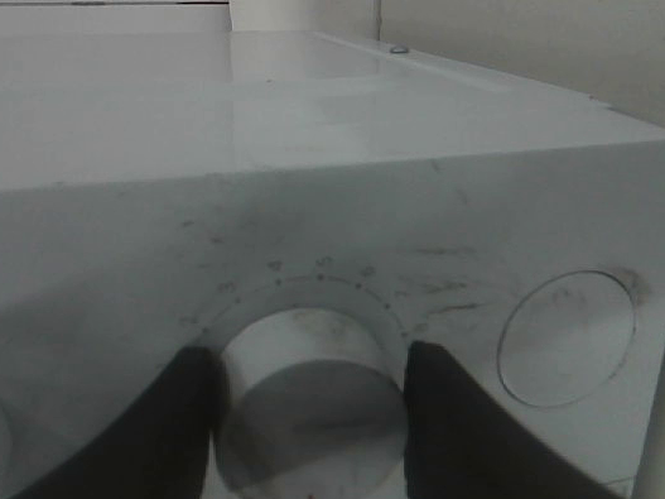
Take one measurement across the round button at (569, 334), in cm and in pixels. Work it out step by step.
True size ≈ 3.6 cm
Endpoints: (505, 387), (627, 289)
Size in pixels = √((627 - 505)² + (387 - 289)²) = 156 px
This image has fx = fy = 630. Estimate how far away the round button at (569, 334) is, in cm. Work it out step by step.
Depth = focal length × true size / size in pixels = 630 × 3.6 / 156 = 14.5 cm
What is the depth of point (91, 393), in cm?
12.0
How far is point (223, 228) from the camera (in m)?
0.116
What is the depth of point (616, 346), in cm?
15.0
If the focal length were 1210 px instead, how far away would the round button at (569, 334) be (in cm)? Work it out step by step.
Depth = focal length × true size / size in pixels = 1210 × 3.6 / 156 = 27.9 cm
